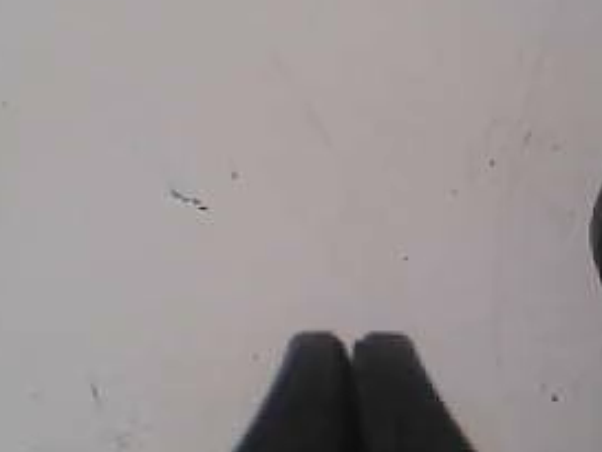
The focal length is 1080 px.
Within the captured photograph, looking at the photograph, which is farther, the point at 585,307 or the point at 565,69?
the point at 565,69

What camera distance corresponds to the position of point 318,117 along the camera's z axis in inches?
13.59

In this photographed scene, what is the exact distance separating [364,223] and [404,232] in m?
0.01

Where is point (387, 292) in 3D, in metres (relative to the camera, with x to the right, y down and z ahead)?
(0.023, 0.018, 0.295)

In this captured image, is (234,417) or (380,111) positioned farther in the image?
(380,111)

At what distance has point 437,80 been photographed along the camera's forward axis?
35.7 cm

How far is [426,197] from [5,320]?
12.2cm

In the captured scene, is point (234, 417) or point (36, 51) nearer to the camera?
point (234, 417)

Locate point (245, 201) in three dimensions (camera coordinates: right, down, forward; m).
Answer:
(-0.016, -0.007, 0.321)

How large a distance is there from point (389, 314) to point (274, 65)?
0.11 m

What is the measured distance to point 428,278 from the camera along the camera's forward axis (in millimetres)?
298

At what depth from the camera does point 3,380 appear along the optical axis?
280mm

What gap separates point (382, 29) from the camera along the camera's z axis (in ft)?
1.24

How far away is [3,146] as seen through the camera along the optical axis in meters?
0.34

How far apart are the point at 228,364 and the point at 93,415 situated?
0.114 feet

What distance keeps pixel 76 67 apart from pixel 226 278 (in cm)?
11.2

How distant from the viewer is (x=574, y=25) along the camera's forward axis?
0.38 metres

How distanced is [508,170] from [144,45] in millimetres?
136

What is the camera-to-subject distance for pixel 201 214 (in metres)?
0.32

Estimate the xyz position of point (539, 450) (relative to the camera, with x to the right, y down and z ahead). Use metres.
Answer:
(0.056, 0.052, 0.260)

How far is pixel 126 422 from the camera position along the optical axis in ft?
0.89
